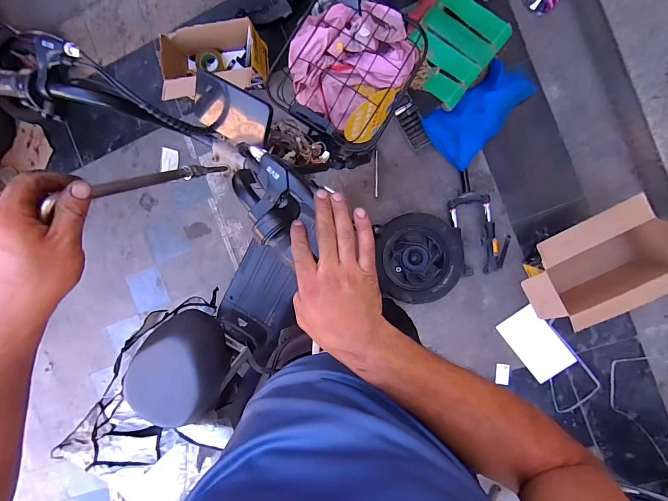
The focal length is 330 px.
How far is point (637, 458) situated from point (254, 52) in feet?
7.712

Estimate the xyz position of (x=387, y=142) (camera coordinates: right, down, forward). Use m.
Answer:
(0.231, -0.469, 1.441)

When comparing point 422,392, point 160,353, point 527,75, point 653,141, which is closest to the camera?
point 422,392

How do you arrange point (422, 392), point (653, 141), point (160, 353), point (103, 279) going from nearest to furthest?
point (422, 392)
point (160, 353)
point (653, 141)
point (103, 279)

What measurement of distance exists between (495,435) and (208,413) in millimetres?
771

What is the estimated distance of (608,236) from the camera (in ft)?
3.777

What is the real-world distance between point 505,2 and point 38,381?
289.8cm

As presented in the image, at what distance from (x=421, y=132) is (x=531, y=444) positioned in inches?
50.99

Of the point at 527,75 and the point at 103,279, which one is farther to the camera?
the point at 103,279

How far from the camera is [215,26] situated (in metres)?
1.374

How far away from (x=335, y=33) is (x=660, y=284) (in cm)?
140.0

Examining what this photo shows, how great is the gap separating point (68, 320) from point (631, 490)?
2.634 m

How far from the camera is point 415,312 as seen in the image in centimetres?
151.7

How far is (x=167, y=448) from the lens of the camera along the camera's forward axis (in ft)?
2.786

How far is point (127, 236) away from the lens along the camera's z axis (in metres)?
1.690

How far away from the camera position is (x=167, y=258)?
1678 mm

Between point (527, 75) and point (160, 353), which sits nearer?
point (160, 353)

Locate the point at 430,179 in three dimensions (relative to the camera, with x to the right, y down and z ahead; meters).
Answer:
(0.417, -0.306, 1.436)

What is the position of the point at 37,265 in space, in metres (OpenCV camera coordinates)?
(-0.254, 0.013, 0.284)

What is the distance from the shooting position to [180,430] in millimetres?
843

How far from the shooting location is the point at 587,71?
1.251 m

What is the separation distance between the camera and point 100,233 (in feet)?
5.696

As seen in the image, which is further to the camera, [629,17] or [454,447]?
[629,17]
